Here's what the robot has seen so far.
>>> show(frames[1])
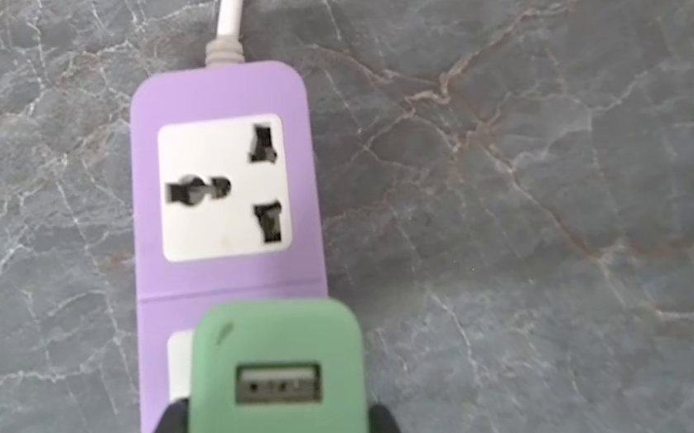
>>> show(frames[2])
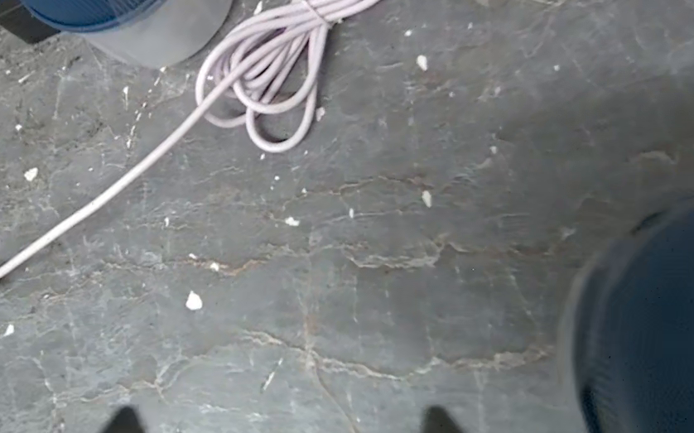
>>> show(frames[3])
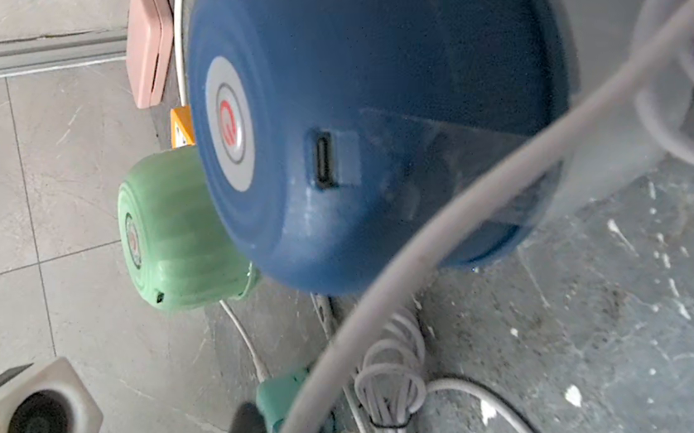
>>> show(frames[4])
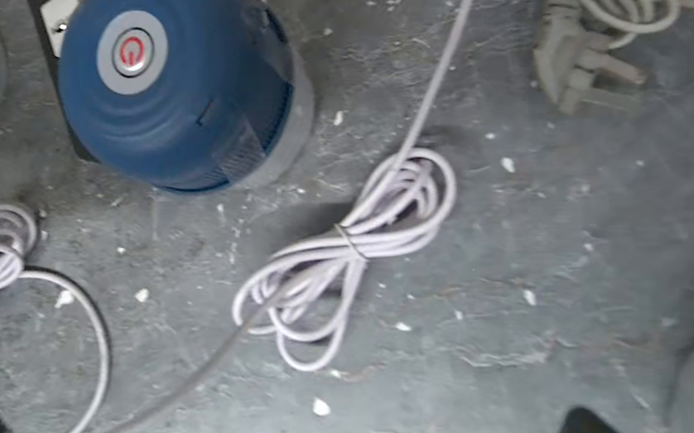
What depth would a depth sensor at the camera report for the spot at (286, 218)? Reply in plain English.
Around 0.298 meters.
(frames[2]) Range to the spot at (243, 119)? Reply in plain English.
It's 0.255 meters away.
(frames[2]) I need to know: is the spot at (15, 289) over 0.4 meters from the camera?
No.
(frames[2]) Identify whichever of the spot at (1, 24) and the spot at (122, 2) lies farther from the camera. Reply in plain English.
The spot at (1, 24).
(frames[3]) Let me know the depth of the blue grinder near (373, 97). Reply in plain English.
0.098 meters or so.
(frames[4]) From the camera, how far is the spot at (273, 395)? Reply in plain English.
The camera is 0.300 meters from the spot at (273, 395).
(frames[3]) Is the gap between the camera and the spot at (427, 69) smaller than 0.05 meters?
No.
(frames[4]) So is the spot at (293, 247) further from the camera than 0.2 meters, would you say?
Yes.
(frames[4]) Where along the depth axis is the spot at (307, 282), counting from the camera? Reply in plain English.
I'd say 0.290 meters.
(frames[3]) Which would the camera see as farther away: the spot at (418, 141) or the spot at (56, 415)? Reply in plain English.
The spot at (56, 415) is further away.
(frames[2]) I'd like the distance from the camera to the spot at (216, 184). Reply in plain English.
Its depth is about 0.255 meters.
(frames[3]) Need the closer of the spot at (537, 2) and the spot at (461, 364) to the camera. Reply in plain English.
I'd say the spot at (537, 2).
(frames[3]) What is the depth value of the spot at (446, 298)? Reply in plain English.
The spot at (446, 298) sits about 0.267 meters away.
